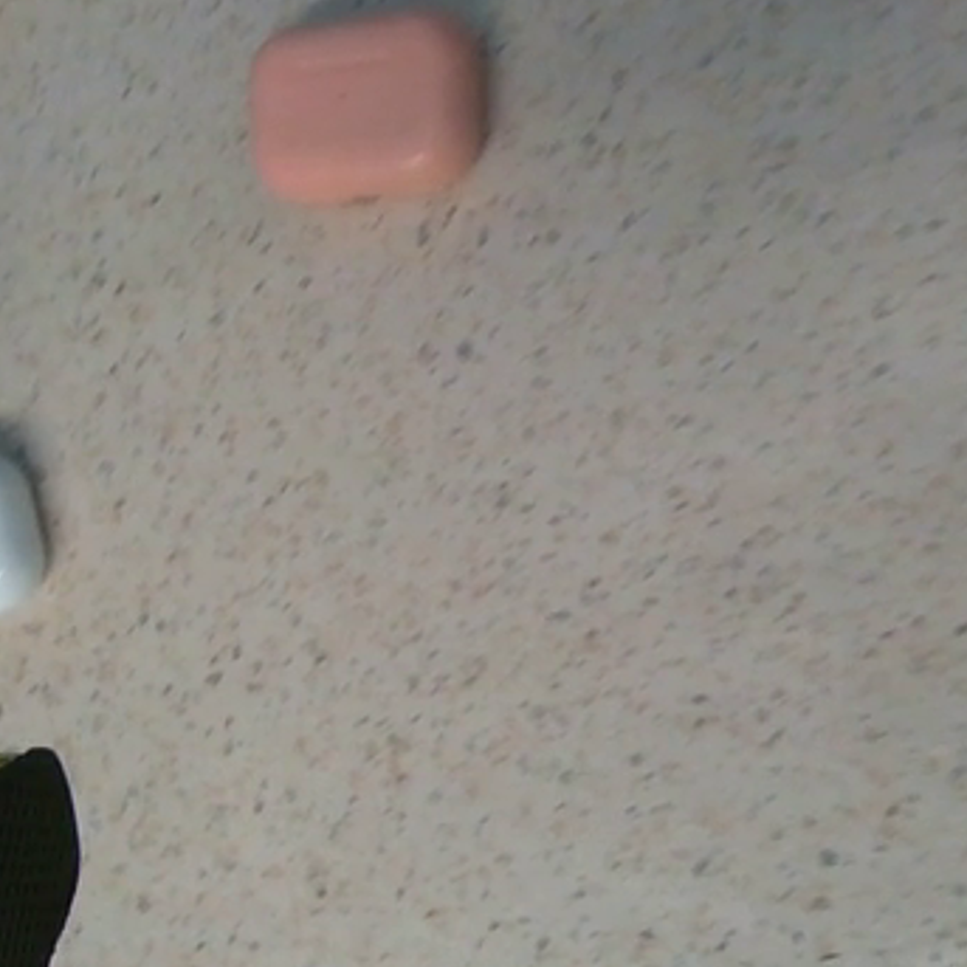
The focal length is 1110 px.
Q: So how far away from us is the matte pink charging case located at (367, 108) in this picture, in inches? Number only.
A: 10.2
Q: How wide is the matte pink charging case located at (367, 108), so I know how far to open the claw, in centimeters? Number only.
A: 6.0
